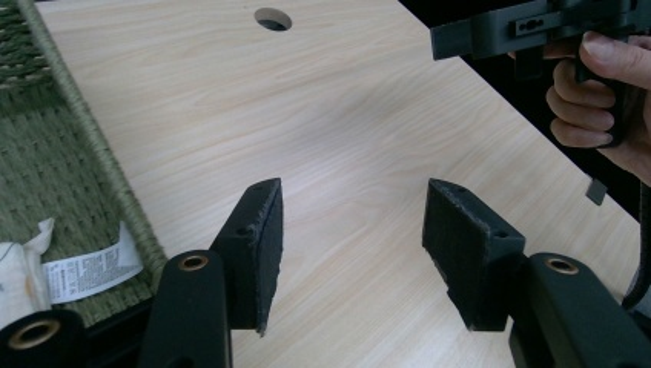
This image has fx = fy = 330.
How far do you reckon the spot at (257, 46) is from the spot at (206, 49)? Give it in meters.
Somewhere around 0.06 m.

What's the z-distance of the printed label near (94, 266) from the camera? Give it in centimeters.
I'd estimate 22 cm.

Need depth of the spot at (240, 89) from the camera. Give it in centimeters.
It's roughly 35 cm from the lens.

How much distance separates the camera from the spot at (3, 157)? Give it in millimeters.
About 245 mm.

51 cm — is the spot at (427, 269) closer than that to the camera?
yes

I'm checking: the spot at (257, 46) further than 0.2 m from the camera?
yes

